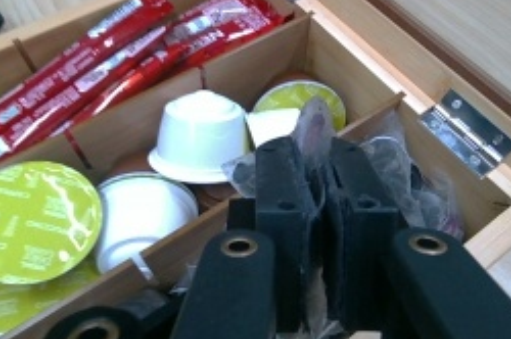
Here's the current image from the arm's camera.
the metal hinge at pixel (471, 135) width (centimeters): 2.0
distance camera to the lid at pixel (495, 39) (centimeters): 20.7
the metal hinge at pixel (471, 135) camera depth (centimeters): 19.9
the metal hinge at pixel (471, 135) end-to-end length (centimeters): 3.7
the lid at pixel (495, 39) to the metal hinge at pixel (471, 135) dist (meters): 0.048
